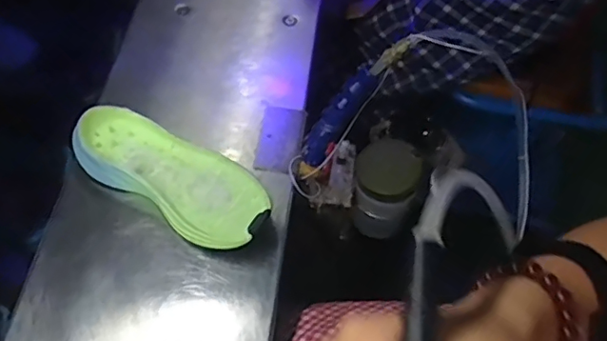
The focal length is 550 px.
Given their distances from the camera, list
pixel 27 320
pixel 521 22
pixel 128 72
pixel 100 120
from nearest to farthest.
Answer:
1. pixel 27 320
2. pixel 100 120
3. pixel 128 72
4. pixel 521 22

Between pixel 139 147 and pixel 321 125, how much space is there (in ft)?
0.637

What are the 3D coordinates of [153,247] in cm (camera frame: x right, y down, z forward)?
(-14.7, 7.5, 54.5)

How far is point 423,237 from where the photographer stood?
0.191m

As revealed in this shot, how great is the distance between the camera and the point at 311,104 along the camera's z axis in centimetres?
115.5

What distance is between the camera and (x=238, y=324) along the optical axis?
1.686 feet

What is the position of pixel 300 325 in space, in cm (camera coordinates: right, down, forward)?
(-0.4, 16.5, 59.1)

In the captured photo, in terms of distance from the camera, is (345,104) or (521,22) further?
(521,22)

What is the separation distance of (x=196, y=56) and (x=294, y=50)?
0.122 metres

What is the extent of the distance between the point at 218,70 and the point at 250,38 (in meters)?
0.066

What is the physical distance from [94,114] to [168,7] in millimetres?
227

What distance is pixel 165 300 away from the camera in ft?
1.713

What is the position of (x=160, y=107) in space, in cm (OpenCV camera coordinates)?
(-16.7, -7.4, 64.8)

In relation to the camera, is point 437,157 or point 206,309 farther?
point 437,157

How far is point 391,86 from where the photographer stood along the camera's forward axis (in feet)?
3.282

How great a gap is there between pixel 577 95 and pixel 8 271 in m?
0.882

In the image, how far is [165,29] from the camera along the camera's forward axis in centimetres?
70.6

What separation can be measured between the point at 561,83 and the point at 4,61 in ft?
2.754

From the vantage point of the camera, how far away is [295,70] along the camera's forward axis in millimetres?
673

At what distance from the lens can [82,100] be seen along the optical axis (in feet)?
2.237

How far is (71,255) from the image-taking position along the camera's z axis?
53.5 centimetres

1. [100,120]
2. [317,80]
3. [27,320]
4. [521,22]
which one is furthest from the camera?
[317,80]
